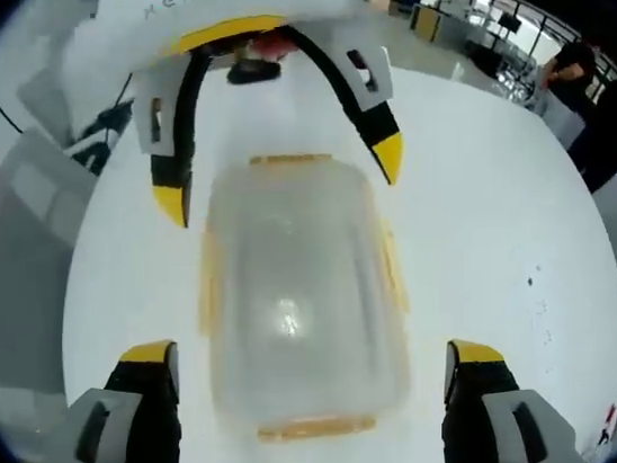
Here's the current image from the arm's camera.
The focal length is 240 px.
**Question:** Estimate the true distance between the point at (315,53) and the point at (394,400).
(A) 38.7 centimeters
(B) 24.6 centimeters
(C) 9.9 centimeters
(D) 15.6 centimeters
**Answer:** (B)

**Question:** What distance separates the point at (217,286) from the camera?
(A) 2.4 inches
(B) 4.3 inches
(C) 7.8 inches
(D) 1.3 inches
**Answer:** (C)

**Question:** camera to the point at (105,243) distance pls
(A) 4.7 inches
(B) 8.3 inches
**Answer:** (B)

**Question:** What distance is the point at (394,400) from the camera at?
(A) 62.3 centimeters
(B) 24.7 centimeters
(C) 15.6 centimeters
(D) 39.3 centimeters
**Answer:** (C)

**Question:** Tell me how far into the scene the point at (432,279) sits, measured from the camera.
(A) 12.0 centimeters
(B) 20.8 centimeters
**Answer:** (B)

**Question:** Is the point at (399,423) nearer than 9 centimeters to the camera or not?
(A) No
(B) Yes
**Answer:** (A)

